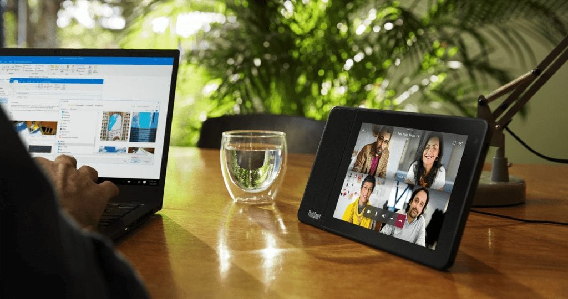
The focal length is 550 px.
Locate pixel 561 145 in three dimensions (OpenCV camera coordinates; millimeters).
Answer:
(1698, -22, 3369)

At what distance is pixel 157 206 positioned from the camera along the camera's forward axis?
0.91m

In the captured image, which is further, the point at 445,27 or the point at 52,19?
the point at 52,19

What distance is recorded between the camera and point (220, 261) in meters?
0.67

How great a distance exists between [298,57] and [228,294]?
226 cm

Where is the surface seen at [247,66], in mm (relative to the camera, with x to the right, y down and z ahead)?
(-184, -413, 2740)

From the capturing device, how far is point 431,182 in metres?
0.69

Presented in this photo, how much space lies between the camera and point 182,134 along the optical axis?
3641 millimetres

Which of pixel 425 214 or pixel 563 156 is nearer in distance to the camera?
pixel 425 214

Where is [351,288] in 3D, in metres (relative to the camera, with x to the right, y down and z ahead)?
(0.07, 0.15, 0.58)

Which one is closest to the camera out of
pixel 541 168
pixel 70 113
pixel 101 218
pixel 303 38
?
pixel 101 218

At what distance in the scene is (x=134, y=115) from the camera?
972 mm

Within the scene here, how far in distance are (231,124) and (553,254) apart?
136cm

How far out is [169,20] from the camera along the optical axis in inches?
121

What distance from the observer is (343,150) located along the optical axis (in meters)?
0.83

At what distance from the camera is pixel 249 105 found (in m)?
2.84

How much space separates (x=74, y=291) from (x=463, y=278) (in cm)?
42

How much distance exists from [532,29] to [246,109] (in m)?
1.69

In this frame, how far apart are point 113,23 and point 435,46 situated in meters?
2.74

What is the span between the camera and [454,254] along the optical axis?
2.05 ft

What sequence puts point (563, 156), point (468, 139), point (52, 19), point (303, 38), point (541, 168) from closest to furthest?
point (468, 139) → point (541, 168) → point (303, 38) → point (563, 156) → point (52, 19)

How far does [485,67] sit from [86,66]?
7.25 ft

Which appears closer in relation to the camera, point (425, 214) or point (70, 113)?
point (425, 214)
